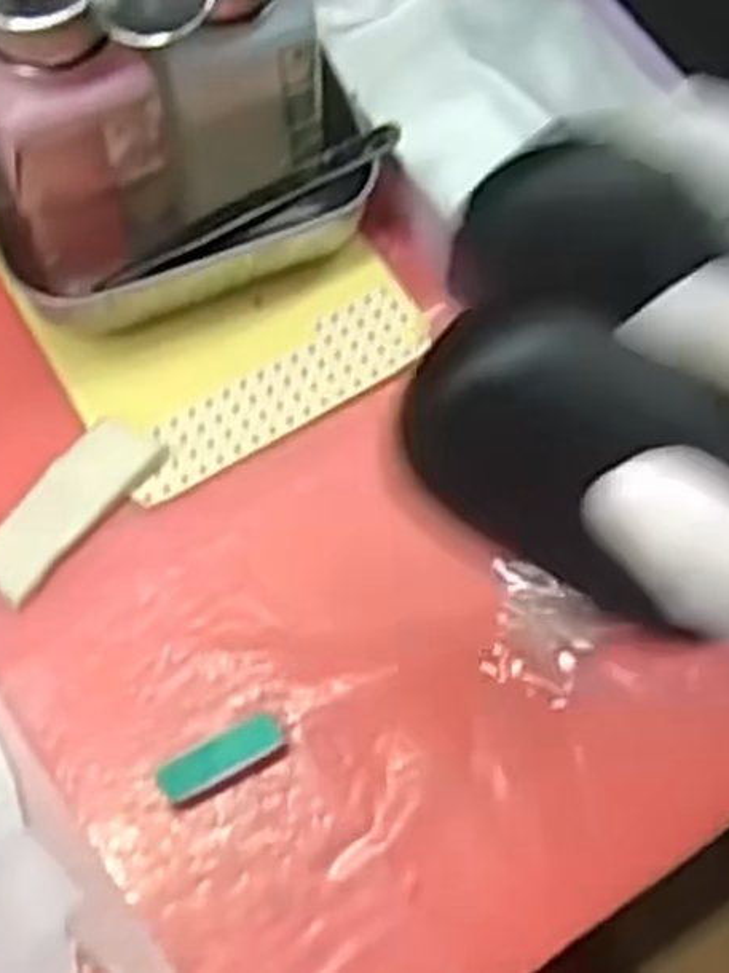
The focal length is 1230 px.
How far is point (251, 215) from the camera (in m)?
0.424
